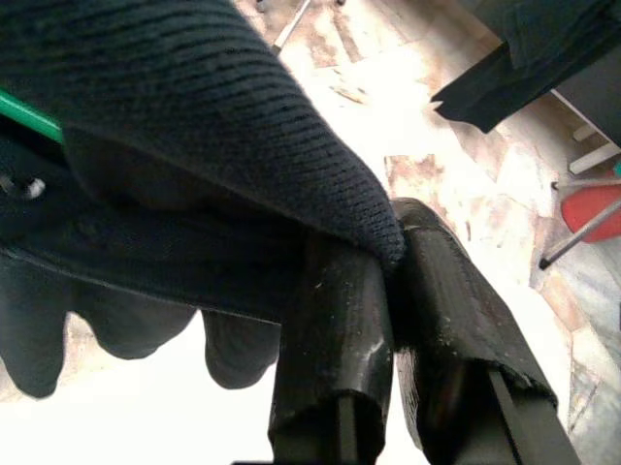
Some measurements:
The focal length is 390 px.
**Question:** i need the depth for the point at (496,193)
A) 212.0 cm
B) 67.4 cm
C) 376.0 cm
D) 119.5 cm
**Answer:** D

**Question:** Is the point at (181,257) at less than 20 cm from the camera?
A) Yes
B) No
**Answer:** A

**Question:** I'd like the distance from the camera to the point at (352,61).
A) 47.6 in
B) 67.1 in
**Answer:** A

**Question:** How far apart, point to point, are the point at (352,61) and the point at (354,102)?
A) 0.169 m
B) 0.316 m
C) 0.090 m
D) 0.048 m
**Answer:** A

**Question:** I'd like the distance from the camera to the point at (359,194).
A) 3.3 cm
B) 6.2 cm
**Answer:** B

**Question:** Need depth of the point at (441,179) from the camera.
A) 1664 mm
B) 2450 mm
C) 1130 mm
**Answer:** C

